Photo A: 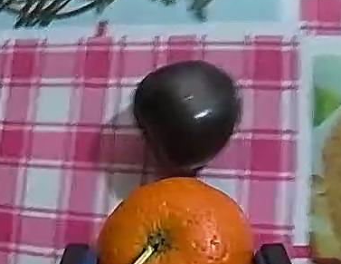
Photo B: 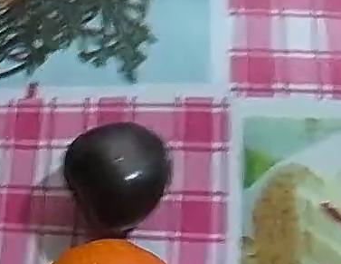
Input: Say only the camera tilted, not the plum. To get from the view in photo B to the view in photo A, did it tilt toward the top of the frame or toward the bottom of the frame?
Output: toward the bottom of the frame
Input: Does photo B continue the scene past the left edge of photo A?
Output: no
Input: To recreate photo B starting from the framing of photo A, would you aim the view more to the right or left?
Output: right
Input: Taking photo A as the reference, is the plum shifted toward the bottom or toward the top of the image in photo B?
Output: toward the bottom
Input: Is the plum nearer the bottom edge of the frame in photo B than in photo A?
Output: yes
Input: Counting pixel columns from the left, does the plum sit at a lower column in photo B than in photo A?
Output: yes
